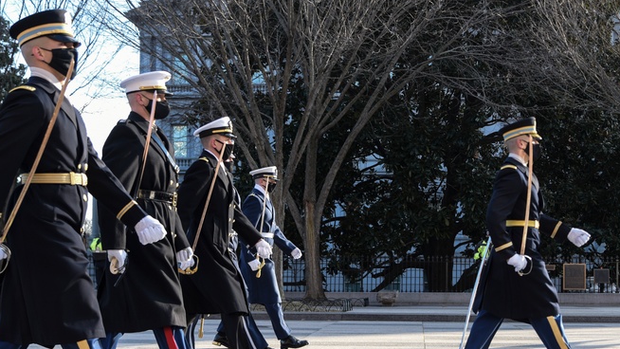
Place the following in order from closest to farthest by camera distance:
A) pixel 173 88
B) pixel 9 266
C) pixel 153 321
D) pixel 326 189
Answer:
pixel 9 266 → pixel 153 321 → pixel 326 189 → pixel 173 88

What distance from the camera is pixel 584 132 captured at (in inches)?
1046

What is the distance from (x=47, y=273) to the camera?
5125 millimetres

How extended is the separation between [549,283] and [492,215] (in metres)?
0.69

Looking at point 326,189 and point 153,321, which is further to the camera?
point 326,189

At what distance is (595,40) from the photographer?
21032 mm

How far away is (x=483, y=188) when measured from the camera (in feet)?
85.0

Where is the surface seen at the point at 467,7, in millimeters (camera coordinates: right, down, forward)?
(3809, -4039, 23498)

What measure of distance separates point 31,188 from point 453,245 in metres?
24.4

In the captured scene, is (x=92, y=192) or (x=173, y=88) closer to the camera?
(x=92, y=192)

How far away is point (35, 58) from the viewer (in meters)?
5.43

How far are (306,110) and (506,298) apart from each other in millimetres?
13965

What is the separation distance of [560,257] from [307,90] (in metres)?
9.43

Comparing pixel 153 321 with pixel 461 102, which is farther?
pixel 461 102

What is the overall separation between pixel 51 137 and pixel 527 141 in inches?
165

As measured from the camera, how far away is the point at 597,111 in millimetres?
26396

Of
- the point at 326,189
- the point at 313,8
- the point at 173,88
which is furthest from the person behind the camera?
the point at 173,88

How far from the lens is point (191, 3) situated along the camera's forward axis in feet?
63.4

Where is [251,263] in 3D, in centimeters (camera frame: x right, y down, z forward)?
(-64, 97, 1070)

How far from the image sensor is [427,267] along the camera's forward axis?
88.5 feet

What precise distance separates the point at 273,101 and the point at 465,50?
478cm

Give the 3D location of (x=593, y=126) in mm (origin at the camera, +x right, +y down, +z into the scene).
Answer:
(7773, -1315, 26423)

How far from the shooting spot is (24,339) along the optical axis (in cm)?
521
